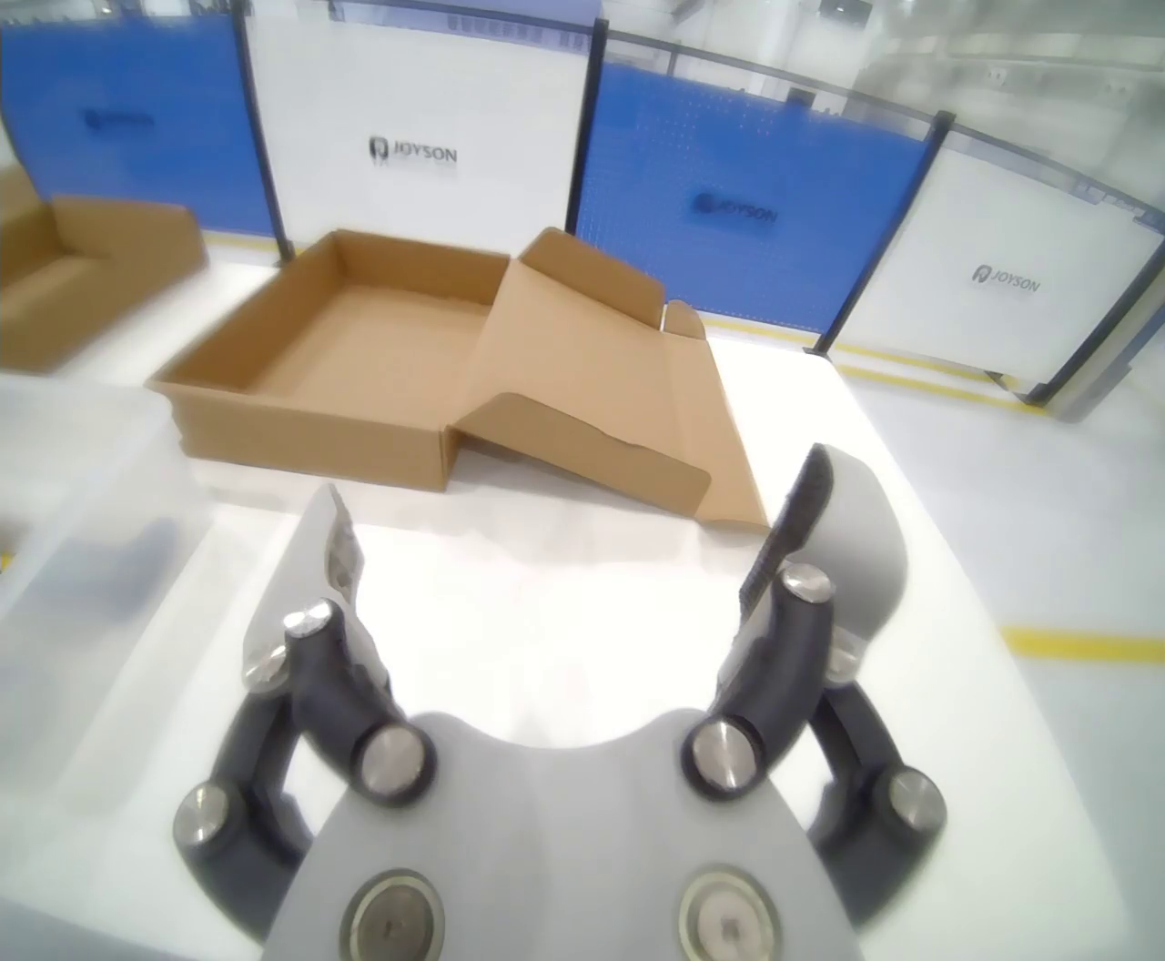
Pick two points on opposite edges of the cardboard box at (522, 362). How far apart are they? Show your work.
Physical span ≈ 48.8 cm
Endpoints: (221, 326), (721, 387)
Apparent span = √((721 − 221)² + (387 − 326)²) = 504 px
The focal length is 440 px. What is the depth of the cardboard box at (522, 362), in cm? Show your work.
Depth = focal length × physical span ÷ apparent span = 440 × 48.8 ÷ 504 = 42.6 cm
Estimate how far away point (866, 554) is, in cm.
7.4
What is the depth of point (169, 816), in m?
0.19
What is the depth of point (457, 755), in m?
0.06
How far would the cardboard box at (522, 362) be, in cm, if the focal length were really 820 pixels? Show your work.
Depth = focal length × physical span ÷ apparent span = 820 × 48.8 ÷ 504 = 79.4 cm
